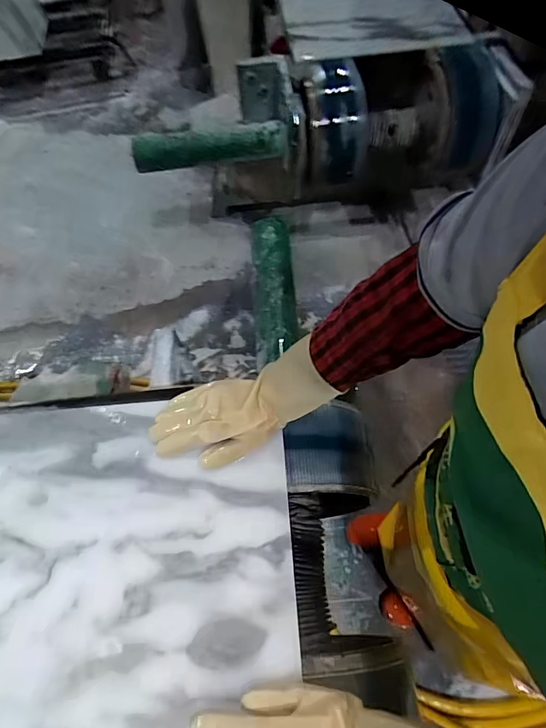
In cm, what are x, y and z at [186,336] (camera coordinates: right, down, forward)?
(-31.7, -10.1, 154.8)

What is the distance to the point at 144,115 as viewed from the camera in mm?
2190

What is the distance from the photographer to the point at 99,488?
0.557 meters

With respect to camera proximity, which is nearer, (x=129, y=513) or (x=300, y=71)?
(x=129, y=513)

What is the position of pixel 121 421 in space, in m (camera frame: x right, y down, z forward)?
(-0.215, 0.082, 0.600)

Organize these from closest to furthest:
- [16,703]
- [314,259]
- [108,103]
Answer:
1. [16,703]
2. [314,259]
3. [108,103]

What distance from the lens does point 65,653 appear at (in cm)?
46.7

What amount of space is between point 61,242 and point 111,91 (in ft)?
3.867

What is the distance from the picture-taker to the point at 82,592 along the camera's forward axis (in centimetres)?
49.7

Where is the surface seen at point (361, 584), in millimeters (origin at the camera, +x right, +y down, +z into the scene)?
(244, 607, 1162)

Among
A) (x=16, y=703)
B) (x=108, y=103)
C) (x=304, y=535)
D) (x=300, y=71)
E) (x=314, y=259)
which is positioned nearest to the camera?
(x=16, y=703)

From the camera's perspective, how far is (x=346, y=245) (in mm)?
1788

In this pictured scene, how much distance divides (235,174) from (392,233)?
0.701 metres

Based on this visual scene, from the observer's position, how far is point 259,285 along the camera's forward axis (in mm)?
852

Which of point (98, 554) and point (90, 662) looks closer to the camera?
point (90, 662)

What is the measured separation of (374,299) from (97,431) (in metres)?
0.430

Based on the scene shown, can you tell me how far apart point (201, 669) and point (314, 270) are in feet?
4.921

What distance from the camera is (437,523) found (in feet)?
1.441

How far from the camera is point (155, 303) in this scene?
1.664m

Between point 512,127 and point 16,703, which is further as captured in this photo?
point 512,127

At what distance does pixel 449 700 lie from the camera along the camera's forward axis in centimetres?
101.8

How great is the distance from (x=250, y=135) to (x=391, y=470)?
3.386 feet

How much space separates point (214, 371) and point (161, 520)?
0.983 metres
